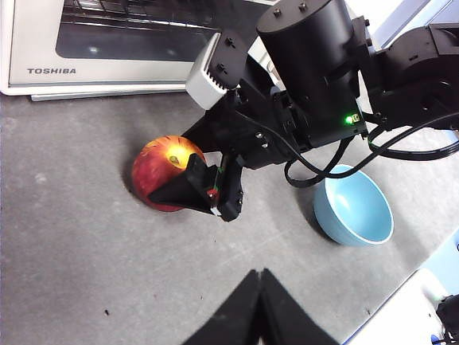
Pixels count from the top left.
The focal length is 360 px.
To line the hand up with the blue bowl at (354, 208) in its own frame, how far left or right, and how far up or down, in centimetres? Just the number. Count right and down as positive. (+14.0, +14.3)
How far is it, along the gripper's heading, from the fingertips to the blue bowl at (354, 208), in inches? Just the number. 15.6
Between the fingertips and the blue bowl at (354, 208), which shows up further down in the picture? the fingertips
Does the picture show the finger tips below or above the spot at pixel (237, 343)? above
